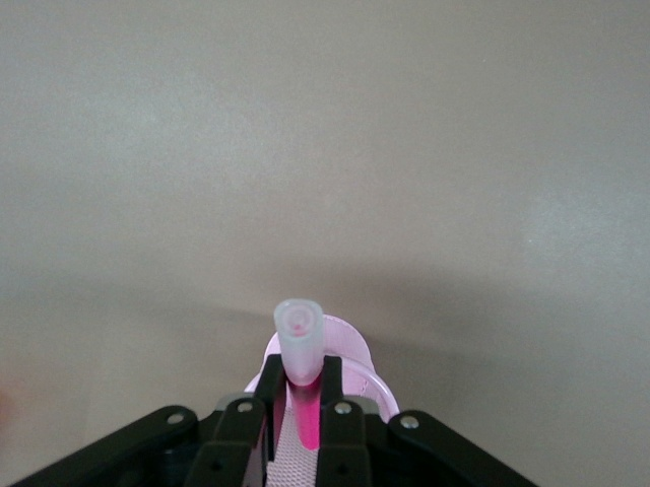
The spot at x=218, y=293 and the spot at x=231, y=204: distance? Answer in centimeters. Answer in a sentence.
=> The actual distance between the spot at x=218, y=293 and the spot at x=231, y=204 is close to 6.7 centimetres.
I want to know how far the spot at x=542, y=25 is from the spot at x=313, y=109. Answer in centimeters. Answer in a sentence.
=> Taking depth into account, the spot at x=542, y=25 and the spot at x=313, y=109 are 17.7 centimetres apart.
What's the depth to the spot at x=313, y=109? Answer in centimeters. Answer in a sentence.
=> Measured from the camera, the spot at x=313, y=109 is 28.5 centimetres away.
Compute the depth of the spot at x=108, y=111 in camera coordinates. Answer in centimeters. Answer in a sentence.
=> In camera coordinates, the spot at x=108, y=111 has a depth of 28.2 centimetres.
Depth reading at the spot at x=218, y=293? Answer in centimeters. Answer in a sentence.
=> Relative to the camera, the spot at x=218, y=293 sits at a depth of 29.5 centimetres.
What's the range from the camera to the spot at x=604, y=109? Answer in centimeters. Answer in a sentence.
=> Relative to the camera, the spot at x=604, y=109 sits at a depth of 28.8 centimetres.
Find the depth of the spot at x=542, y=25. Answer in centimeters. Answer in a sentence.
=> The estimated depth of the spot at x=542, y=25 from the camera is 28.2 centimetres.
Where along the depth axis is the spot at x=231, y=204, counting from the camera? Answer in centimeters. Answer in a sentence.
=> In this image, the depth of the spot at x=231, y=204 is roughly 29.0 centimetres.
